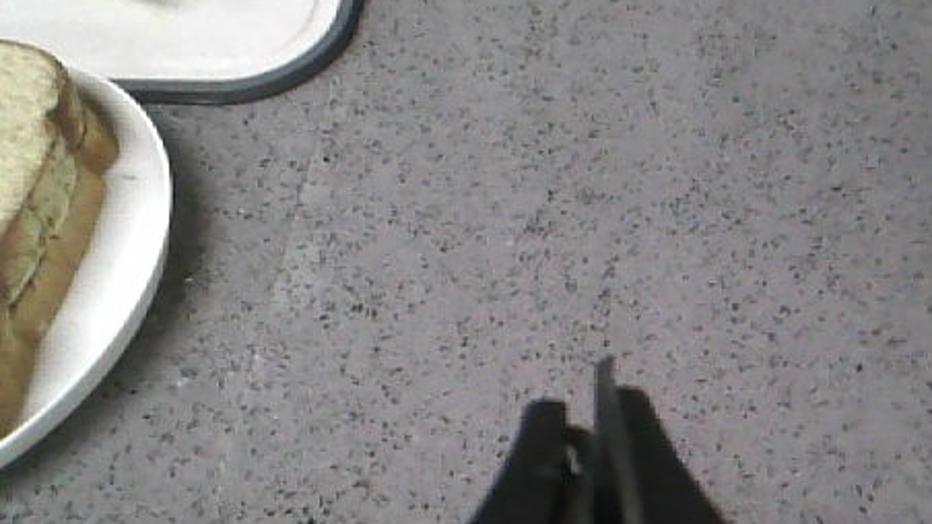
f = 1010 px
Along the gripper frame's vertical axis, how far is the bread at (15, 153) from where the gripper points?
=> down: 29 mm
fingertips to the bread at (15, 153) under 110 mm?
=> no
